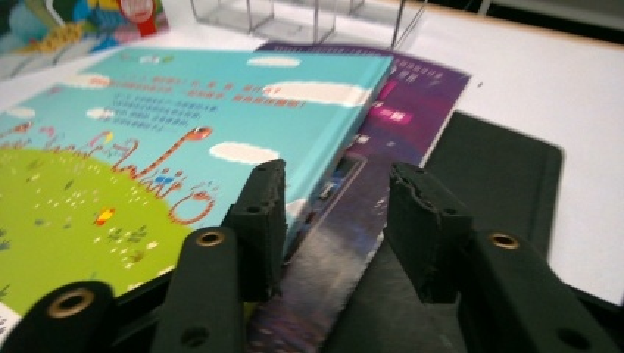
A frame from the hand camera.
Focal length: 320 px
[request] Give me the range from the camera to the surface at (458, 268). Use inches. Use a full sentence.
[reply] Looking through the camera, the surface at (458, 268) is about 2.9 in away.
[request] Is the camera more than 1 in away from the surface at (440, 256)? Reply YES or NO.
[reply] YES
[request] Is the surface at (147, 111) located more distant from the camera compared to the surface at (361, 300)? Reply YES or NO.
[reply] YES
[request] From where the camera is, is the surface at (403, 334) the more distant one compared to the surface at (152, 25)? Reply YES or NO.
[reply] NO
[request] depth of the surface at (467, 234)
Use inches. Use a full sentence.
[reply] The depth at the surface at (467, 234) is 2.9 in.
